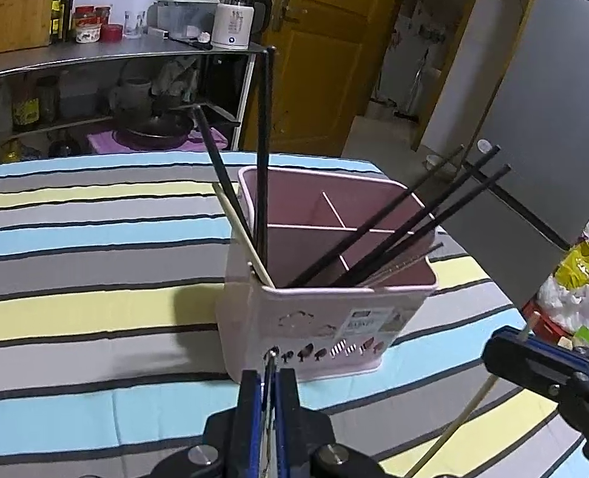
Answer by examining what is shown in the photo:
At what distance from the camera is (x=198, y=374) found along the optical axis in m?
0.270

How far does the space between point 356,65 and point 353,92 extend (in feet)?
0.594

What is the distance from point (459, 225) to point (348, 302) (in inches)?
46.55

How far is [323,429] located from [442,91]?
3.264 m

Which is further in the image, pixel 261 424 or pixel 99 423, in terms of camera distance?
pixel 99 423

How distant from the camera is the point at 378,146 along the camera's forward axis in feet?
9.540

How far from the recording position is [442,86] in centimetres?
278.1

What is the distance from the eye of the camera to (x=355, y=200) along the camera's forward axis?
306 millimetres

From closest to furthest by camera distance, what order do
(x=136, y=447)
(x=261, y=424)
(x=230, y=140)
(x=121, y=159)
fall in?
(x=261, y=424)
(x=136, y=447)
(x=121, y=159)
(x=230, y=140)

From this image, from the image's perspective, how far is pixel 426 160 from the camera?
9.327 feet

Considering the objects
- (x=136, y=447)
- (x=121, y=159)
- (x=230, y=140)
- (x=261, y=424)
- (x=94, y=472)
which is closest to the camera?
(x=261, y=424)

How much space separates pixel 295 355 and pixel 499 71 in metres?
2.981

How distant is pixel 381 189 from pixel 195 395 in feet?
0.734

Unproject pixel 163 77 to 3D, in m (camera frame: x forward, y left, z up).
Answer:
(1.439, 0.545, 0.715)

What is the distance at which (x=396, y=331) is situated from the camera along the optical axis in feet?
0.958

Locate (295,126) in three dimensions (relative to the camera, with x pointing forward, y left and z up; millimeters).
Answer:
(1895, -9, 591)

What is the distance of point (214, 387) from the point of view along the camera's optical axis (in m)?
0.266

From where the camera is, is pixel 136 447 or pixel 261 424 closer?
pixel 261 424

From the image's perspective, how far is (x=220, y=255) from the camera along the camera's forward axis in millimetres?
381

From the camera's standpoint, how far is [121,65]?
1.365 m

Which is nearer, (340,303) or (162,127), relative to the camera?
(340,303)

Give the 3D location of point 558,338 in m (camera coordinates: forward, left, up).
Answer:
(1.123, -1.017, -0.336)

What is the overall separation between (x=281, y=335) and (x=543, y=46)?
4.041ft
